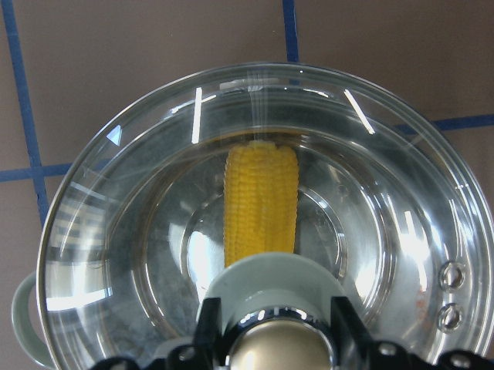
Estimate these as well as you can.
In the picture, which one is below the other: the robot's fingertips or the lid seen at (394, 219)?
the robot's fingertips
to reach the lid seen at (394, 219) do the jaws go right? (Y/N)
Y
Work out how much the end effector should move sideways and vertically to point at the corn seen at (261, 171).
0.2 inches to the left and 2.4 inches up
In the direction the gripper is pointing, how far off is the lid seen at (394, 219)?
3.6 inches
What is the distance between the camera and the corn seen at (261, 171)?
9.0 inches
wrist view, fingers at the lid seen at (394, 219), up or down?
up
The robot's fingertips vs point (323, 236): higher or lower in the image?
lower
